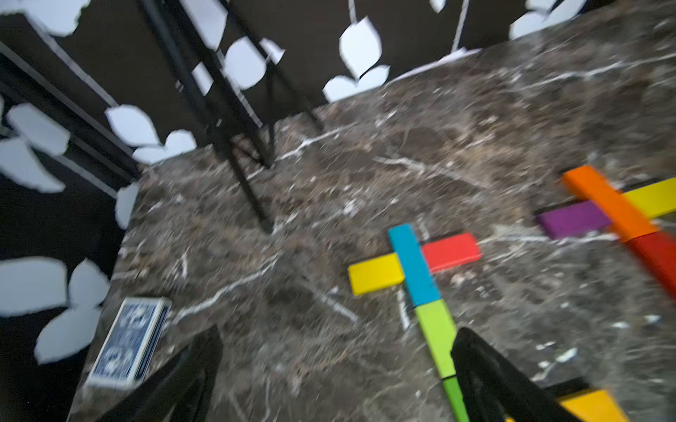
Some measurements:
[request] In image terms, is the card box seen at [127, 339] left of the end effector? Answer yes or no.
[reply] yes
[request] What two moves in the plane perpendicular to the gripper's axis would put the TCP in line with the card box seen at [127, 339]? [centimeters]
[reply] left: 26 cm; down: 19 cm
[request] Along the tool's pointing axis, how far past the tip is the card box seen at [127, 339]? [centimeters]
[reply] 13 cm
